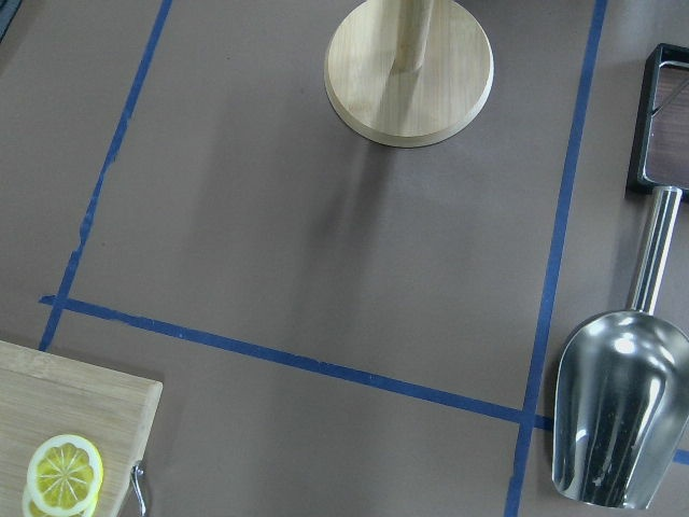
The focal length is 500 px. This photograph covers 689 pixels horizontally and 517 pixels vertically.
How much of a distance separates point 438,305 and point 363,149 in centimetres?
15.2

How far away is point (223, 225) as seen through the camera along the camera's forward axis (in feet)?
1.429

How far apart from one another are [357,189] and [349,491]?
24.7 centimetres

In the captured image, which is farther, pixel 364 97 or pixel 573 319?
pixel 364 97

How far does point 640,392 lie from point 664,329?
49 mm

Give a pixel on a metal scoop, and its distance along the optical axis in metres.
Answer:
(618, 420), 0.357 metres

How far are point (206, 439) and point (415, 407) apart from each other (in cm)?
16.9

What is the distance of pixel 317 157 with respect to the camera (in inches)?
17.46

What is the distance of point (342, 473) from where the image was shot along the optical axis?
0.389 metres

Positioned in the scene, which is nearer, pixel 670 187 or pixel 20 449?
pixel 670 187

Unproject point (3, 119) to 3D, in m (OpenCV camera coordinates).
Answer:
(-0.324, -0.131, 0.470)

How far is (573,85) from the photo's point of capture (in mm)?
444

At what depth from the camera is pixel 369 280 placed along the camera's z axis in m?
0.418

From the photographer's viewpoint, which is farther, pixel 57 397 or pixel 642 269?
pixel 57 397

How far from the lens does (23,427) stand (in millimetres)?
394

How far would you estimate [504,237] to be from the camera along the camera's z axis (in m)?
0.419

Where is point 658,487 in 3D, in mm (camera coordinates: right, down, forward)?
(222, 164, 351)

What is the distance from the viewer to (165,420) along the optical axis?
40.4 centimetres
